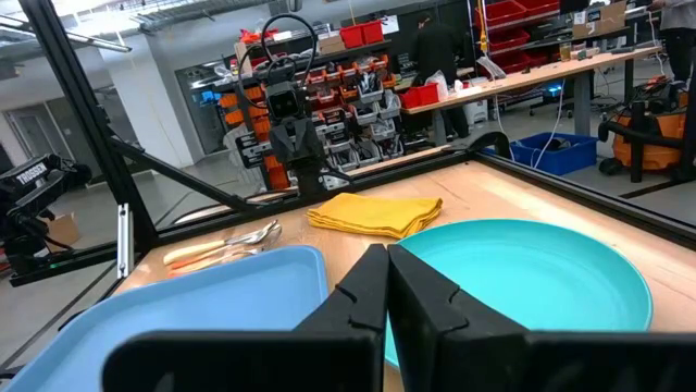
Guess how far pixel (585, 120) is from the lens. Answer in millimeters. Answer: 2556 mm
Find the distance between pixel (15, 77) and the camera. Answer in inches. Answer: 162.6 in
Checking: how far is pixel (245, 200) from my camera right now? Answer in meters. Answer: 0.732 m
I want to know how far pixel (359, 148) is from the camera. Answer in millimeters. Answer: 2195 mm
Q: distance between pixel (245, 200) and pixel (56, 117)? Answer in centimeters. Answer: 513.1 cm
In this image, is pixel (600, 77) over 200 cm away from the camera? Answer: yes
